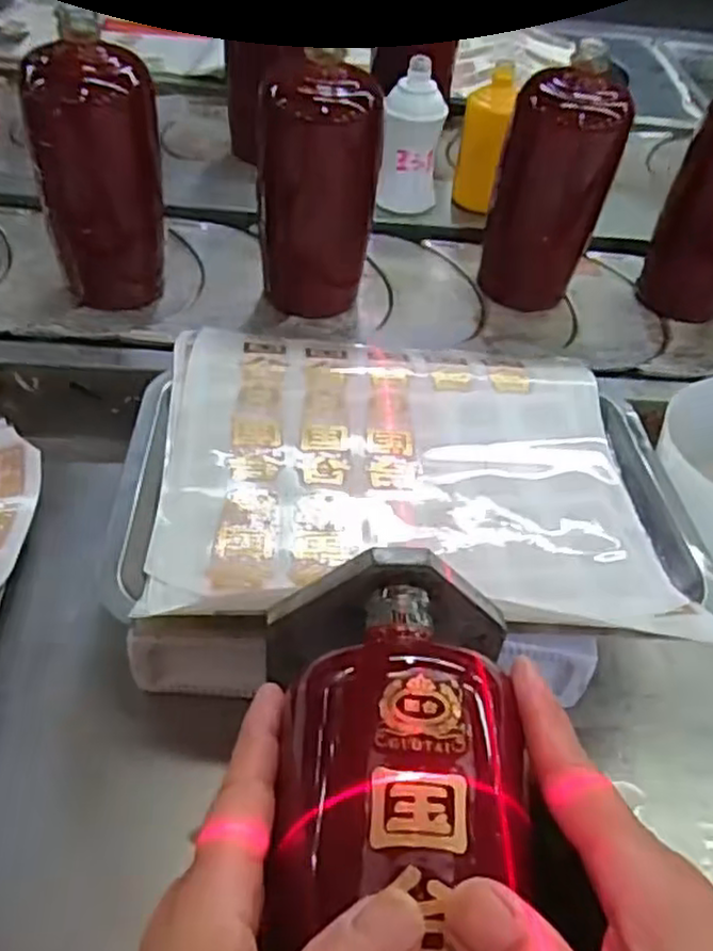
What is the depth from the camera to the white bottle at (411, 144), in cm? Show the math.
Edge pixels: (421, 54), (406, 216)
Real size parallel to the image plane ≈ 14.1 cm
Size in the image = √((421 - 406)² + (216 - 54)²) = 163 px
Focal length ≈ 740 px
Depth = focal length × real size / size in the image = 740 × 14.1 / 163 = 64.0 cm
